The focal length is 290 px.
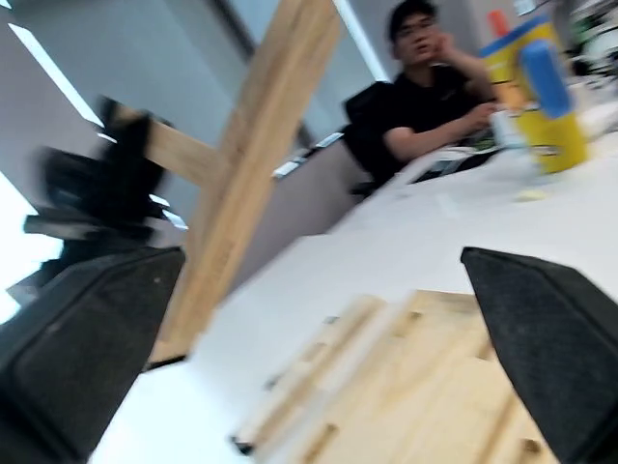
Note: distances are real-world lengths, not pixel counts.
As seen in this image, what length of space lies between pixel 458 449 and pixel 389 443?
4.7 centimetres

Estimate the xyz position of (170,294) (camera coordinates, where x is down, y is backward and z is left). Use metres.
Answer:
(0.014, -0.085, 0.041)

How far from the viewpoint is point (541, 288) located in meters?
0.062

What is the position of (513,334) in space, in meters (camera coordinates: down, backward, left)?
(0.022, -0.072, -0.049)

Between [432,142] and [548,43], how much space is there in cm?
66.6

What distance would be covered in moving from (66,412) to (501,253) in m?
0.102

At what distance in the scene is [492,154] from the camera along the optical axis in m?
0.673

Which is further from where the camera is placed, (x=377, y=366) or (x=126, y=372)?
(x=377, y=366)

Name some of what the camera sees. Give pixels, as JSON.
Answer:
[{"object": "slanting leg", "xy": [256, 173]}]

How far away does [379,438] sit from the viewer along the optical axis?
0.691ft

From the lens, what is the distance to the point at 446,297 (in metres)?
0.297

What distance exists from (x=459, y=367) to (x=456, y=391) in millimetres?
20

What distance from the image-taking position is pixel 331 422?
0.807 feet

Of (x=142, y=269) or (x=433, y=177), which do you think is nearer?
(x=142, y=269)

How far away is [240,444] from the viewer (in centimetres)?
31.3

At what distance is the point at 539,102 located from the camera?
403 millimetres

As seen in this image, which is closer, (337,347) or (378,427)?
(378,427)

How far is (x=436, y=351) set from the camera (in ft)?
0.805
